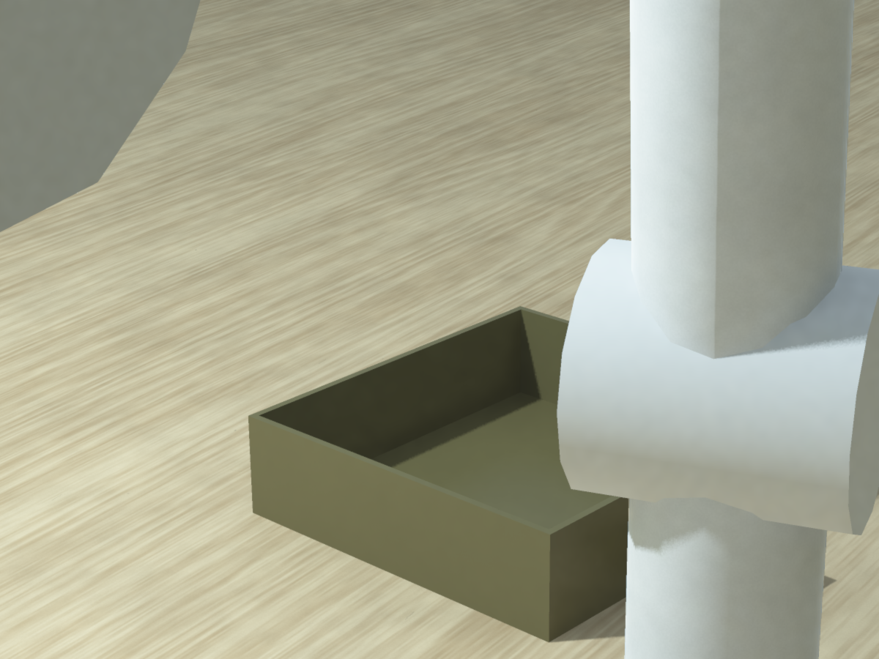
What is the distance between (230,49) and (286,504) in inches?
44.75

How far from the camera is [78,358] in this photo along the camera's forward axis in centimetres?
132.8

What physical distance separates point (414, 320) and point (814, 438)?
0.685 m

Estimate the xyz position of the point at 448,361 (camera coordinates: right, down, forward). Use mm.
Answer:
(5, 19, 1200)

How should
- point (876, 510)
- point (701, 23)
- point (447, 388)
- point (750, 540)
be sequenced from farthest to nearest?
point (447, 388)
point (876, 510)
point (750, 540)
point (701, 23)

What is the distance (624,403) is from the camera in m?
0.746

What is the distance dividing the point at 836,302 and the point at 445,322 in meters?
0.665

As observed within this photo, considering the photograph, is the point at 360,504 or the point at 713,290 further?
the point at 360,504

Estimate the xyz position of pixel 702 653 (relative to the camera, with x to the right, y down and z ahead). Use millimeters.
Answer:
(102, 125, 782)

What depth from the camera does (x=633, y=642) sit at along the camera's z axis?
807 millimetres

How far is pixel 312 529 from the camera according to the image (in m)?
1.080

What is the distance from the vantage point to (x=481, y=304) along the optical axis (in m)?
1.415

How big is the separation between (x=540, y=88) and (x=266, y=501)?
960mm

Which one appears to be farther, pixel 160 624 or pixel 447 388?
pixel 447 388

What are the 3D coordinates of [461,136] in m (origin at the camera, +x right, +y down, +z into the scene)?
(0.019, -0.174, 1.821)

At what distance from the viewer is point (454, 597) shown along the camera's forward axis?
1.016 meters

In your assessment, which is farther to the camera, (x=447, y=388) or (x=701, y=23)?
(x=447, y=388)

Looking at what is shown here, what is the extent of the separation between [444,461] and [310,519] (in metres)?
0.115

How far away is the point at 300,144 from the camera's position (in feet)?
5.908

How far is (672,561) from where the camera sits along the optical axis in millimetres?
775

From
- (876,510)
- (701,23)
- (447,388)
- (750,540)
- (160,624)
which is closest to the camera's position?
(701,23)

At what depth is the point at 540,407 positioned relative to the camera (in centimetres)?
123.7

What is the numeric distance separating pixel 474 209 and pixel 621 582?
0.649m
